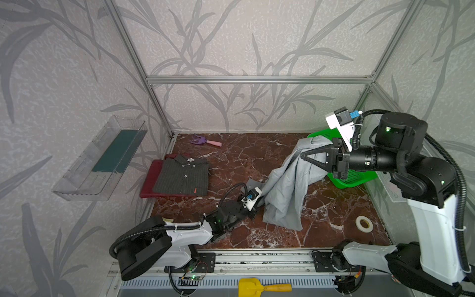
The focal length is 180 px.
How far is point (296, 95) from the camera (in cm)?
108.4
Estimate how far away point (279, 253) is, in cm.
79.3
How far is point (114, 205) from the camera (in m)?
0.775
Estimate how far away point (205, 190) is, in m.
0.931
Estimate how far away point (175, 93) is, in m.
1.051
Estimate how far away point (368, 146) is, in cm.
40.7
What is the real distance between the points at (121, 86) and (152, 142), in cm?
35.1
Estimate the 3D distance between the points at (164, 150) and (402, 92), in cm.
134.6
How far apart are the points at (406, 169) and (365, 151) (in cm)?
7.7
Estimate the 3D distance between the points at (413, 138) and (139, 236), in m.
0.621
